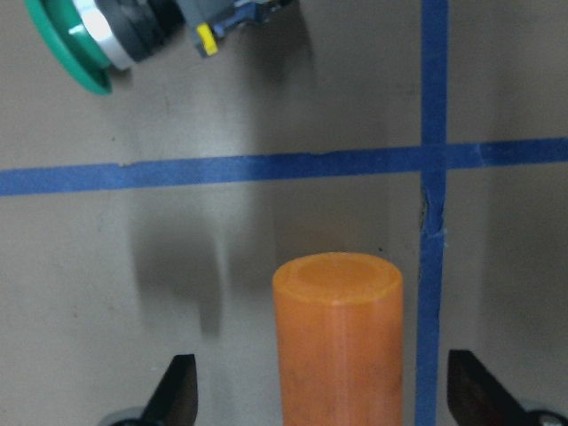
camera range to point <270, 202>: 6 in
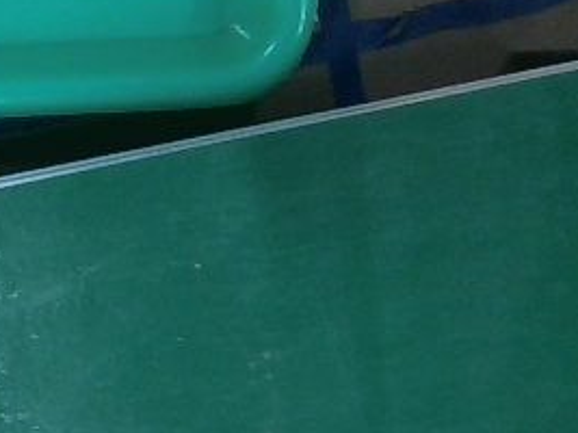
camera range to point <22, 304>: 10 in
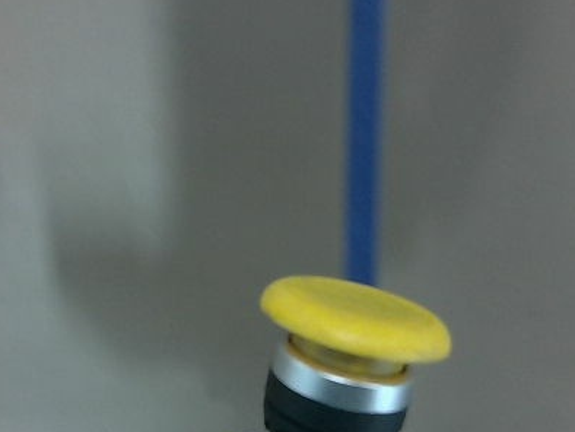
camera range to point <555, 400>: 9 in
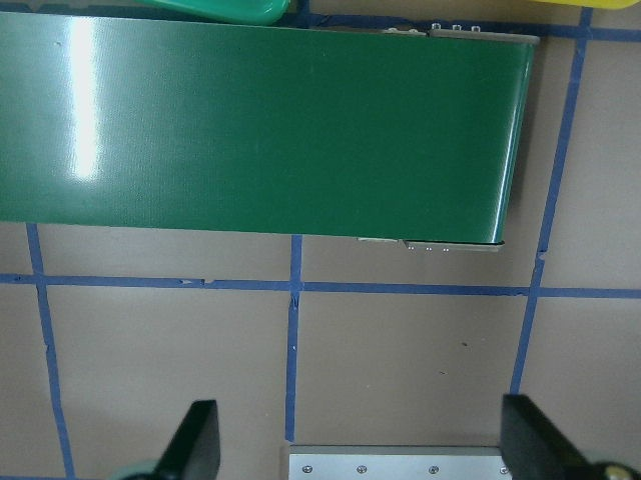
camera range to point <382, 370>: 19 in
